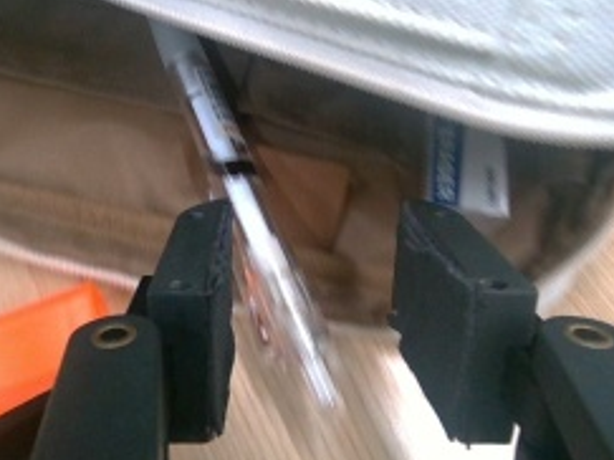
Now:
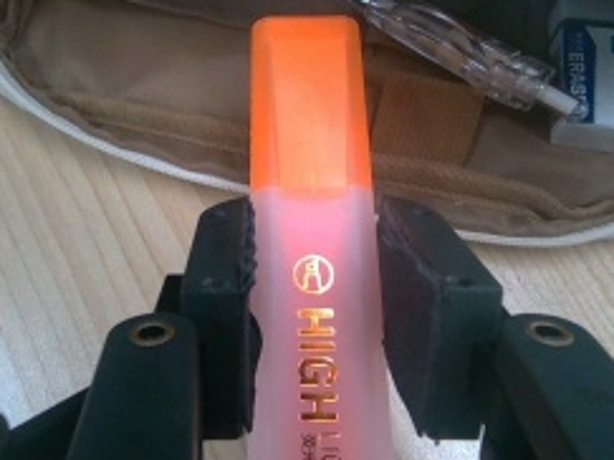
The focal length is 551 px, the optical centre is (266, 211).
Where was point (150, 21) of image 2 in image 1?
[12, 89]
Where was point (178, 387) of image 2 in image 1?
on the gripper
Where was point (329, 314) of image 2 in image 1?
hidden
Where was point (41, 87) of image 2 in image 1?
out of view
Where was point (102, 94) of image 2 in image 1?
out of view
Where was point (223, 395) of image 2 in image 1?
on the gripper
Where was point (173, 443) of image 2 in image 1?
on the gripper
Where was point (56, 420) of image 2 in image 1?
on the gripper
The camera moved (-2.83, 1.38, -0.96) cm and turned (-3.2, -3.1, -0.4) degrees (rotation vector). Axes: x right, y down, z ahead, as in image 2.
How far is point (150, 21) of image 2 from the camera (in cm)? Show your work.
In image 1: (12, 89)
Lens distortion: small
Corrected for the turn = (12, 89) rotated by (3.2, 3.1, 0.4) degrees = (45, 58)
Disparity in x = 45 - 150 = -105 px
Pixels from centre = 45 - 266 = -221 px
Depth = (focal length × move right - pixels from centre × move ahead) / disparity = (551 × (-2.83) - (-221) × (-0.96)) / (-105) = (-1559.33 - 212.16) / (-105) = -1771.49 / (-105) = 16.9 cm
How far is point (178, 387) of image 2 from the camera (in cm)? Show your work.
In image 1: it moves with the camera, so can't triangulate
Depth by eye ≈ 5.8 cm
